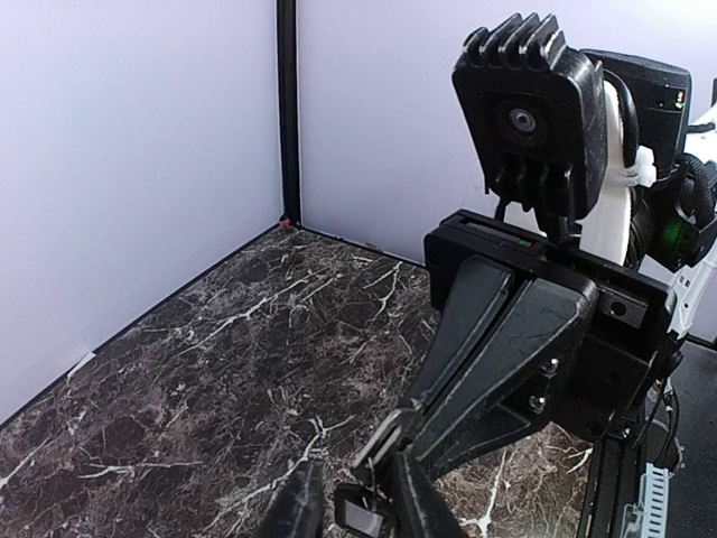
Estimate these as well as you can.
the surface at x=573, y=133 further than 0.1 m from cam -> no
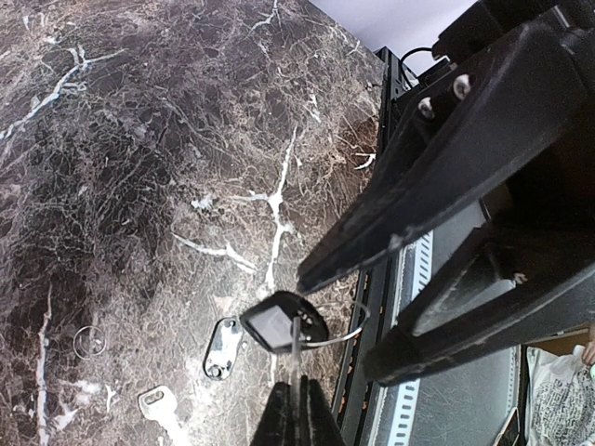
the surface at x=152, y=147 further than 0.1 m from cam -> yes
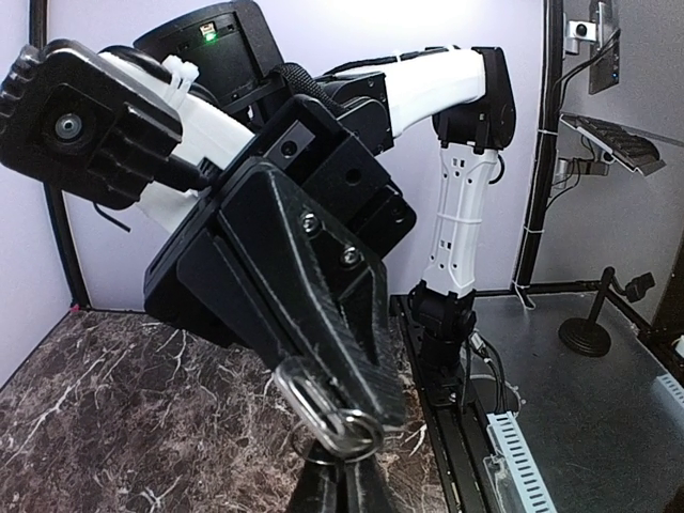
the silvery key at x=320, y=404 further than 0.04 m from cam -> yes
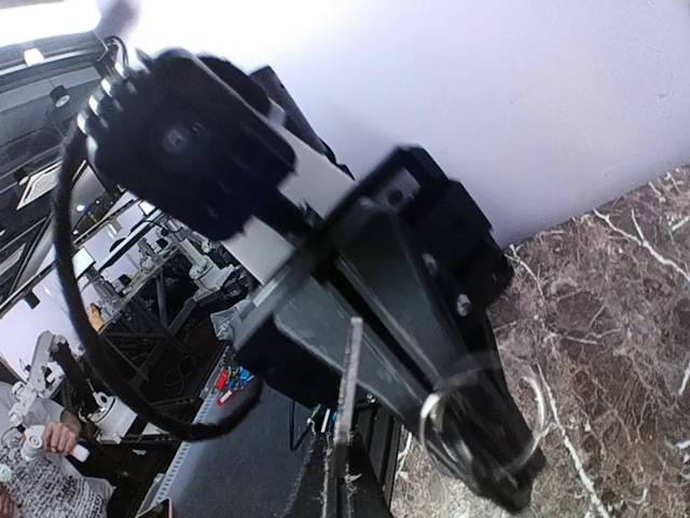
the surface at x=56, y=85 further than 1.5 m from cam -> yes
